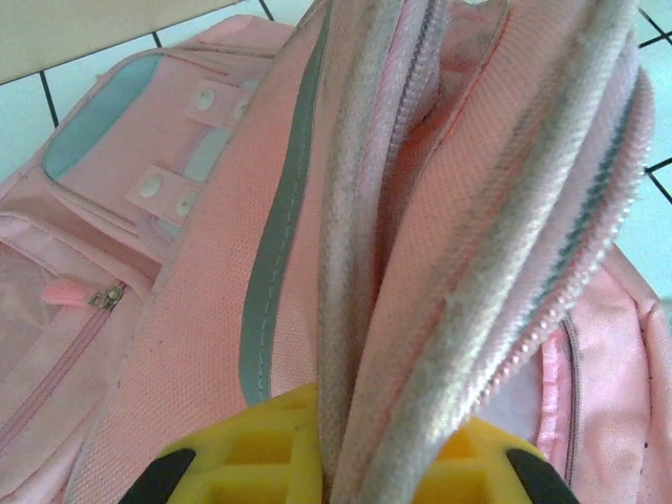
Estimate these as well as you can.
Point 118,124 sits 0.319 m from the camera.
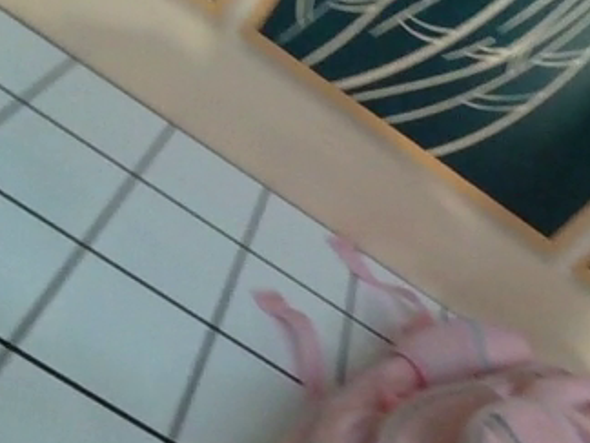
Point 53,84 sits 0.560 m from the camera.
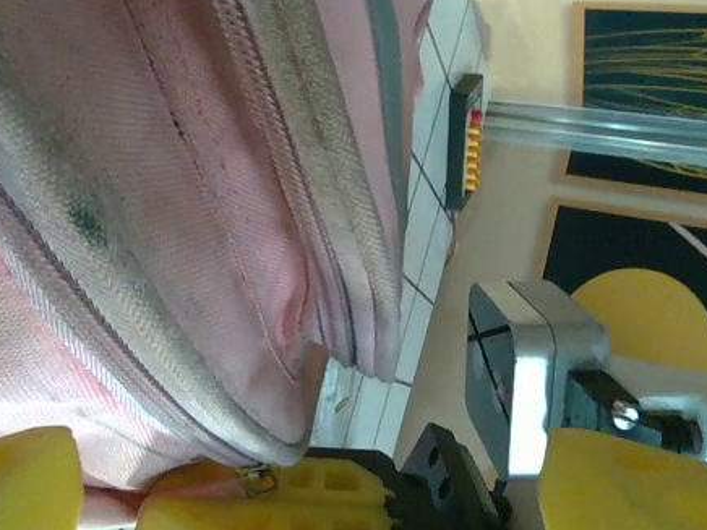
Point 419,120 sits 0.591 m from the camera.
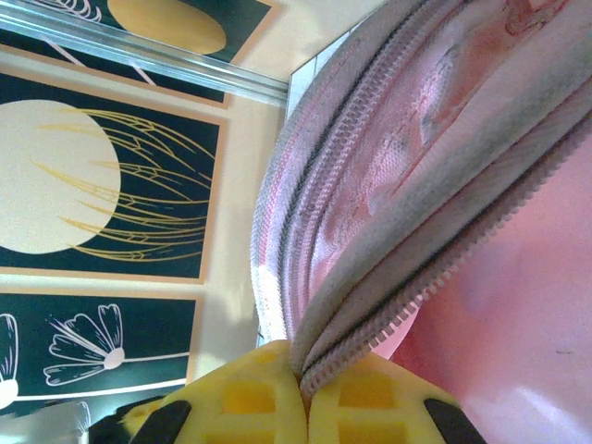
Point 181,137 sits 0.693 m from the camera.
